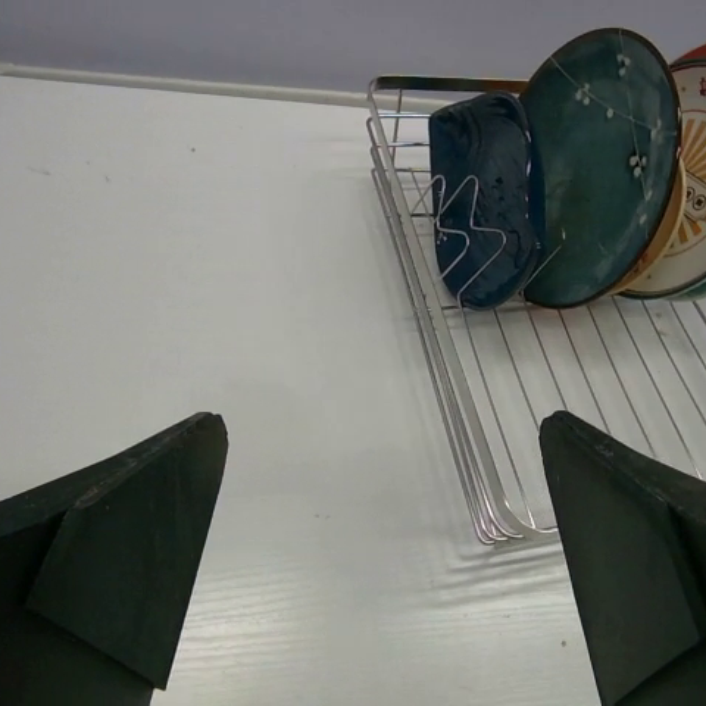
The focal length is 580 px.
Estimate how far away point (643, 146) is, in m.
0.397
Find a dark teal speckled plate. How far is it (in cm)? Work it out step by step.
Pixel: (602, 103)
Edge pixels: (599, 30), (605, 293)
Span in the image = √((605 - 599)² + (293 - 30)²) = 263 px
Physical span ≈ 19.3 cm
Distance from the camera = focal length × physical span / span in the image = 580 × 19.3 / 263 = 42.6 cm
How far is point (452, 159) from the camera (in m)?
0.483
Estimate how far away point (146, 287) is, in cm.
45.7
